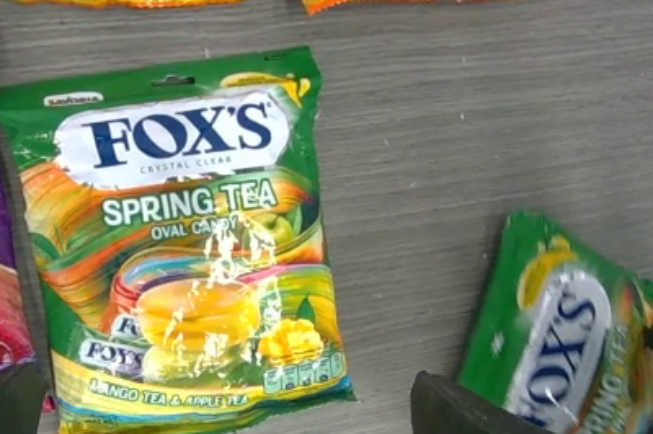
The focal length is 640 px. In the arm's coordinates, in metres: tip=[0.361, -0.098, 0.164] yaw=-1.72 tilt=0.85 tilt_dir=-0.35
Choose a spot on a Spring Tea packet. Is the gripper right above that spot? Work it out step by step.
Spring Tea packet: at (172, 175)
Going straight down, the gripper lands at: (161, 333)
Error right in the picture: about 0.004 m
Error up in the picture: about 0.063 m
Picture right, in the arm's axes = (cos(yaw), sin(yaw)) = (cos(-1.72), sin(-1.72)) = (-0.149, -0.989)
Picture up, in the arm's axes = (-sin(yaw), cos(yaw)) = (0.989, -0.149)
Move = error right * picture right + error up * picture up = 0.004 * (-0.149, -0.989) + 0.063 * (0.989, -0.149) = (0.062, -0.013) m
Target = tip + move = (0.361, -0.098) + (0.062, -0.013) = (0.423, -0.111) m
Length of the move = sqrt(0.062^2 + (-0.013)^2) = 0.063 m
Lined up (within 0.02 m)? 0.063 >= 0.02, so no
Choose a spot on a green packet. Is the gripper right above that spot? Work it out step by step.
Green packet: at (555, 354)
Going straight down, the gripper lands at: (161, 333)
Error right in the picture: about 0.193 m
Error up in the picture: about -0.012 m
Picture right, in the arm's axes = (cos(yaw), sin(yaw)) = (cos(-1.72), sin(-1.72)) = (-0.149, -0.989)
Picture up, in the arm's axes = (-sin(yaw), cos(yaw)) = (0.989, -0.149)
Move = error right * picture right + error up * picture up = 0.193 * (-0.149, -0.989) + (-0.012) * (0.989, -0.149) = (-0.041, -0.189) m
Target = tip + move = (0.361, -0.098) + (-0.041, -0.189) = (0.320, -0.287) m
Length of the move = sqrt((-0.041)^2 + (-0.189)^2) = 0.193 m
Lined up (within 0.02 m)? 0.193 >= 0.02, so no
